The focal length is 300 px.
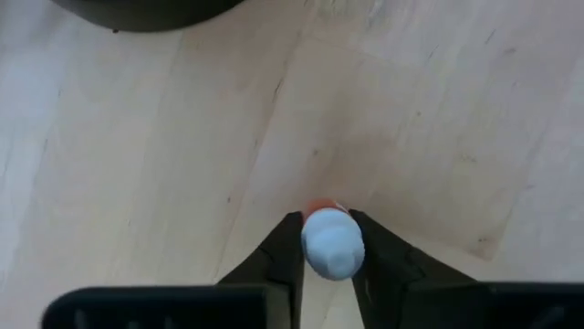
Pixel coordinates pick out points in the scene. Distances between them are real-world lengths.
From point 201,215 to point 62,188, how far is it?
2.66 inches

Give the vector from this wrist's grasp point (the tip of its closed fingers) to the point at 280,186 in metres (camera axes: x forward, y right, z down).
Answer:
(0.006, -0.016, -0.011)

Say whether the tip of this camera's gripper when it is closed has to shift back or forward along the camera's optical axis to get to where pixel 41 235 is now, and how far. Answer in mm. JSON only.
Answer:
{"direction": "forward", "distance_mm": 24}

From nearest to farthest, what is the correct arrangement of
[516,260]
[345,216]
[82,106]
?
[345,216] < [516,260] < [82,106]

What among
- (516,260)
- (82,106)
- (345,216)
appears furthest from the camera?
(82,106)

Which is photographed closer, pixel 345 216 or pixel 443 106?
pixel 345 216

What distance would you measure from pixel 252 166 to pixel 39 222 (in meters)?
0.10

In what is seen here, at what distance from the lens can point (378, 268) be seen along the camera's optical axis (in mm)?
71

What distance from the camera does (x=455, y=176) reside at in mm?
105

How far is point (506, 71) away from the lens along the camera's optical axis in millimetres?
102

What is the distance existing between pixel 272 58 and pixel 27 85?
0.11m

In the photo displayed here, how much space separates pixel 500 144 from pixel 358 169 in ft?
0.16

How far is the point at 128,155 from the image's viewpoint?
12.6 centimetres

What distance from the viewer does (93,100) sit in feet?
0.42

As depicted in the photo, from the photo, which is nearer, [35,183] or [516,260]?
[516,260]

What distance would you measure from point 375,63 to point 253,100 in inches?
1.91

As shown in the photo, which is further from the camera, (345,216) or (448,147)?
(448,147)

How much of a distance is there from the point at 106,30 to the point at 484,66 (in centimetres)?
15.1

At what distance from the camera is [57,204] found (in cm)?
13.2

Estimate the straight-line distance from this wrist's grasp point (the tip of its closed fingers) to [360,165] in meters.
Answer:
0.03

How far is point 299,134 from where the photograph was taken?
11.4cm

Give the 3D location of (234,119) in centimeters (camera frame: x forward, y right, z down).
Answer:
(11.8, -2.4, -1.9)

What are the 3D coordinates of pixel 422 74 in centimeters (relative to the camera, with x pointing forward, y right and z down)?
(10.7, 4.7, -3.4)

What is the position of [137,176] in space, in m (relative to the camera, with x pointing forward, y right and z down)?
(0.126, -0.067, 0.004)

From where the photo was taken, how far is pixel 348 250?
7.4cm

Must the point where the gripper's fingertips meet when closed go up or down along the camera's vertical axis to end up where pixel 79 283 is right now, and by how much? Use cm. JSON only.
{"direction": "down", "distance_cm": 3.3}

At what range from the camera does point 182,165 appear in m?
0.12
